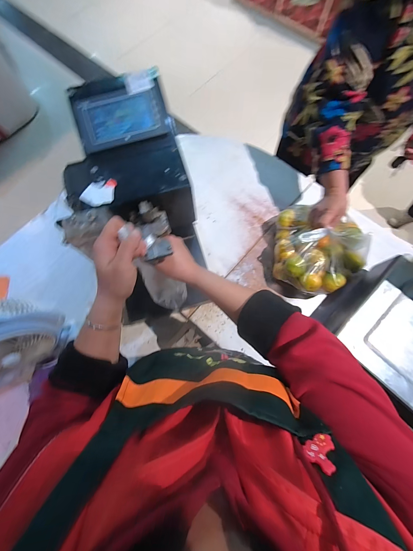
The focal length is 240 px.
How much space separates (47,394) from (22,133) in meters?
2.233

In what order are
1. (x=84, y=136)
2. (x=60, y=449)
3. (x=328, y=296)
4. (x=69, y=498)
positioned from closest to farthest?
(x=69, y=498), (x=60, y=449), (x=84, y=136), (x=328, y=296)

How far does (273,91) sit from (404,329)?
8.068 feet

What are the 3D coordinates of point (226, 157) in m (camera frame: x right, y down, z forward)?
(0.071, -0.420, 0.839)

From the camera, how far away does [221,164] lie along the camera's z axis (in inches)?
32.82

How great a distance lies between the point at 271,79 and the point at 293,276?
2.381m

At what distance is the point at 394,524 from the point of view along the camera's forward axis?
159mm

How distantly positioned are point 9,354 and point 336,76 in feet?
3.235

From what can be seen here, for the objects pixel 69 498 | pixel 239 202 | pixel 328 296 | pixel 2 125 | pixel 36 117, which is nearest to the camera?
pixel 69 498

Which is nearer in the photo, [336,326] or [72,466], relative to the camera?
[72,466]

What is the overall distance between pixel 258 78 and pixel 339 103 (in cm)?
211.6

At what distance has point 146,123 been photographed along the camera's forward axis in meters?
0.387

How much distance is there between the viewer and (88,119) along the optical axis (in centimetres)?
37.8

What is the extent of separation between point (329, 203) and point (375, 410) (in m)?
0.483

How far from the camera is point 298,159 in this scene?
91.4cm

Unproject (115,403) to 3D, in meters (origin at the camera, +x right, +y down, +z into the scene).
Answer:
(-0.109, 0.152, 0.280)

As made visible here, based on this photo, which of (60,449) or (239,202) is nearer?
(60,449)

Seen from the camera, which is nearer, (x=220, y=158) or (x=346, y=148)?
(x=346, y=148)

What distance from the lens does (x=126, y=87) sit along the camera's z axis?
1.248 feet

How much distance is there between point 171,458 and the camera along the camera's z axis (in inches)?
7.63

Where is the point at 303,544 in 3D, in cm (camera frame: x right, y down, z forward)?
(6.2, 17.4, 15.2)

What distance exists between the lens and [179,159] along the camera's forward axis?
394mm

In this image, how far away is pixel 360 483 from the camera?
180 mm
